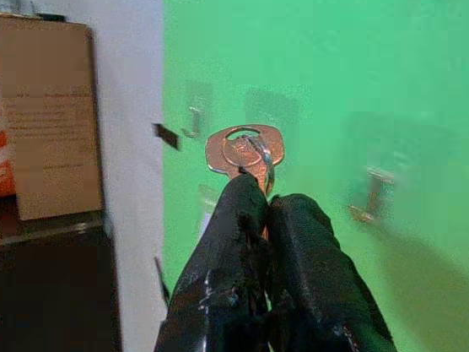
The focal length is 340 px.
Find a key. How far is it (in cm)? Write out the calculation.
Pixel: (245, 151)
Endpoints: (211, 136), (278, 163)
Apparent size = √((278 − 211)² + (163 − 136)²) = 72 px
Physical size ≈ 2.7 cm
Depth = focal length × physical size / apparent size = 340 × 2.7 / 72 = 12.8 cm
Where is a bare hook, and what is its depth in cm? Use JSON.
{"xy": [373, 198], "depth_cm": 16.6}
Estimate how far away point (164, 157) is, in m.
0.397
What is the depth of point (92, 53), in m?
0.672
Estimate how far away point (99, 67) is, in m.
0.643
